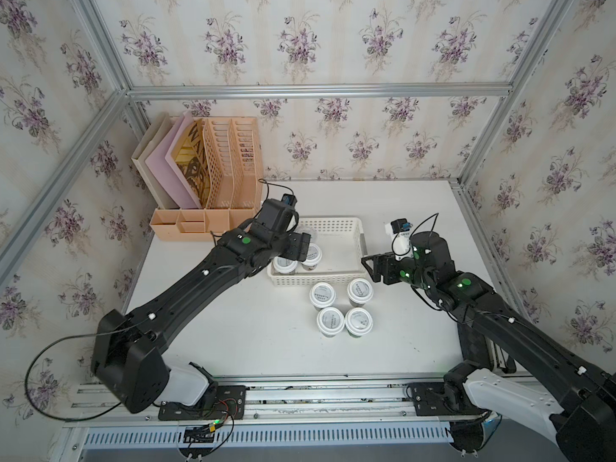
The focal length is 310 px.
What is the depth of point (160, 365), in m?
0.423
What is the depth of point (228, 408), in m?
0.735
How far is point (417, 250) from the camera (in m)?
0.617
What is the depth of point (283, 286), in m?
0.927
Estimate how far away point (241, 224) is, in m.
0.619
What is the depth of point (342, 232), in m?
1.058
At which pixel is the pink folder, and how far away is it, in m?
(172, 180), 0.935 m
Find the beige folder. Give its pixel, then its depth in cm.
(160, 194), 96.3 cm
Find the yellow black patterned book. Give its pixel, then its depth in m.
(197, 178), 1.033 m
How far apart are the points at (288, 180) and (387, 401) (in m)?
0.827
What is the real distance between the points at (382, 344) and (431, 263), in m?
0.354
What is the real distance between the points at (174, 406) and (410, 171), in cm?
109.3
